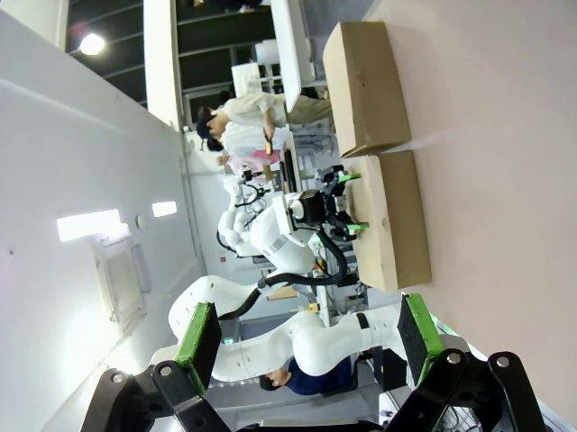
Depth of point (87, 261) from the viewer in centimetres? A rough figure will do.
219
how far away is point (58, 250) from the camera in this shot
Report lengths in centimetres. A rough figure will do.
182
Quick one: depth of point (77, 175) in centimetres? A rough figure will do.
218
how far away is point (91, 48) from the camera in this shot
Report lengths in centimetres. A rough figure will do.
339
